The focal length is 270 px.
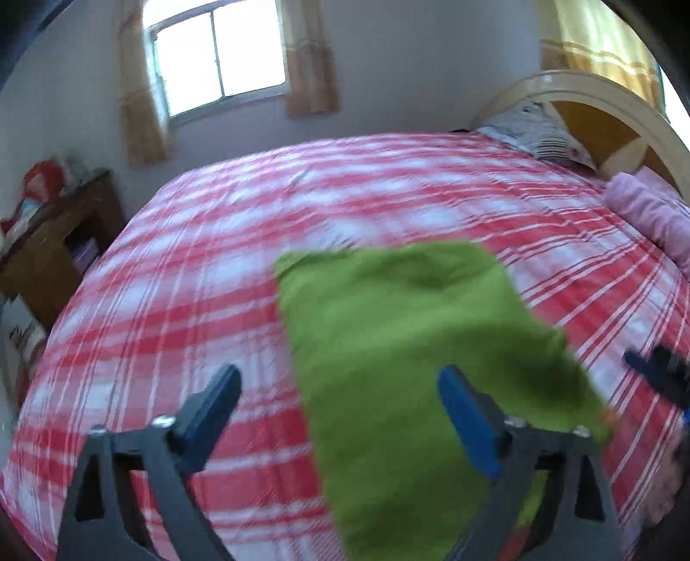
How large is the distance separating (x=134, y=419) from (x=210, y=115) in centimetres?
204.1

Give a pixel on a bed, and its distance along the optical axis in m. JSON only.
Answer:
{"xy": [181, 276], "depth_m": 0.337}

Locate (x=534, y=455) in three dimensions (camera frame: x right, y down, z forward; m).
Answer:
(0.054, 0.044, 0.046)

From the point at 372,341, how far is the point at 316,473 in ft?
0.329

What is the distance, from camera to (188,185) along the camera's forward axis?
0.803m

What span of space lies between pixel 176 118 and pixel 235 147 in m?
0.560

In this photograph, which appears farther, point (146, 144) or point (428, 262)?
point (146, 144)

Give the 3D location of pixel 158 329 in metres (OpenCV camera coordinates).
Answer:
(-0.214, 0.043, 0.261)

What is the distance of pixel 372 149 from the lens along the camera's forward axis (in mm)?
825

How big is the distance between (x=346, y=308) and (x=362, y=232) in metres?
0.195

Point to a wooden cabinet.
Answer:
(56,255)

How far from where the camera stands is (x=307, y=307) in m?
0.215

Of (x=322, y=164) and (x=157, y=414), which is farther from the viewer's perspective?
(x=322, y=164)

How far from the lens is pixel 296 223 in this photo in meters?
0.417

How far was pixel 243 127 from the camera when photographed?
156.4 cm

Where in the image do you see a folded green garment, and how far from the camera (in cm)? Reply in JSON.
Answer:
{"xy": [410, 345], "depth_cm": 15.9}

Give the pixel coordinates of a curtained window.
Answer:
(220, 52)

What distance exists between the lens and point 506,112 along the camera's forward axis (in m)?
0.981

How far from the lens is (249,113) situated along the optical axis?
1514 mm

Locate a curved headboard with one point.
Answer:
[604, 112]

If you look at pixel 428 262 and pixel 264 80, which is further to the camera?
pixel 264 80

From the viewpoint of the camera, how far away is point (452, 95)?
153.1 cm
